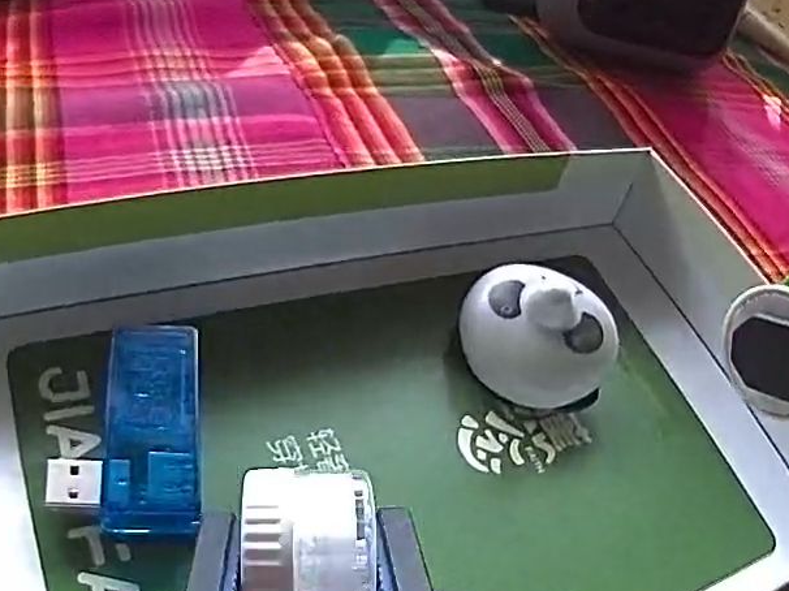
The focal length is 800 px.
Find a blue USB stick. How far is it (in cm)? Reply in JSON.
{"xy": [151, 427], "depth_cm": 17.4}
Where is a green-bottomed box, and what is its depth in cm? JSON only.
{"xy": [262, 251], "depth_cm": 22.3}
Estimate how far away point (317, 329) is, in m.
0.221
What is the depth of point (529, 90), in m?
0.338
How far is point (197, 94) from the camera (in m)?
0.296
